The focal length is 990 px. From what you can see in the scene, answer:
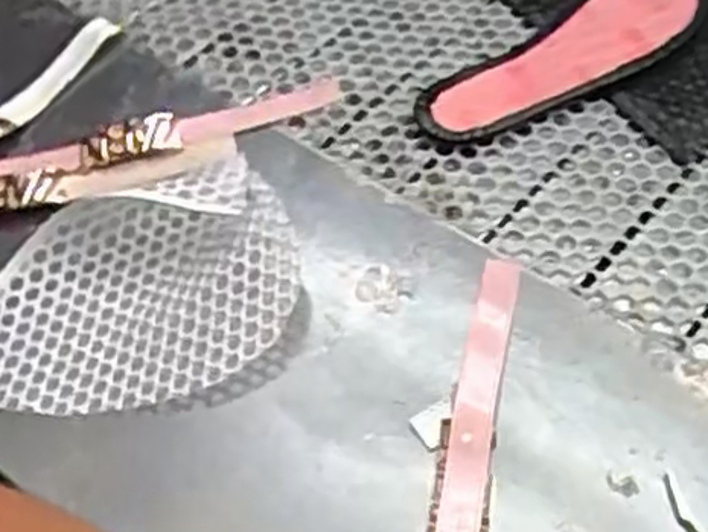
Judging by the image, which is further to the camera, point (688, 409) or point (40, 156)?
point (40, 156)

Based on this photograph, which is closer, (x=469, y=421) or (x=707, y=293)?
(x=469, y=421)

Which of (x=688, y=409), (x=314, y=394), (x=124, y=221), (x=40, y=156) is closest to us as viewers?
(x=688, y=409)

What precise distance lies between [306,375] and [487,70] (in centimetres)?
24.7

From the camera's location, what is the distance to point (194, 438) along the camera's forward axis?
0.502 metres

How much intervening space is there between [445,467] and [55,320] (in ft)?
0.759

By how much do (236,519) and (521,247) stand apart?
0.732 feet

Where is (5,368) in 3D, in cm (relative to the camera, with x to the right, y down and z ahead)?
(-17.9, 5.5, 54.1)

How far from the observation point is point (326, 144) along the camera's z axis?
648 millimetres

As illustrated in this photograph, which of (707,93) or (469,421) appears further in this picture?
(707,93)

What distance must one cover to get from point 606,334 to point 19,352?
0.304m

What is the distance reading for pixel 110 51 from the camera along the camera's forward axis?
2.264ft

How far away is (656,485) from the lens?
43.7 centimetres

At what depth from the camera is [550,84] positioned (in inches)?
24.91

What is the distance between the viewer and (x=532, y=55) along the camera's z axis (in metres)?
0.644

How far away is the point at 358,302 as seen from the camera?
53.5 cm

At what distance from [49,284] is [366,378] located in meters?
0.183

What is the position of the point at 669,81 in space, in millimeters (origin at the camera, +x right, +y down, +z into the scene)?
(204, -119, 634)

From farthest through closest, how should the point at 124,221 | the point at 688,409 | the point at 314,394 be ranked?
the point at 124,221, the point at 314,394, the point at 688,409

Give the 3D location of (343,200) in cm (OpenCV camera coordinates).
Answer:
(-0.5, -3.7, 59.1)

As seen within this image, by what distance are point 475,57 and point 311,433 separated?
31.8cm

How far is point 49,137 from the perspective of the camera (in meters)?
0.652

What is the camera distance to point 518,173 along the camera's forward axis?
606 millimetres
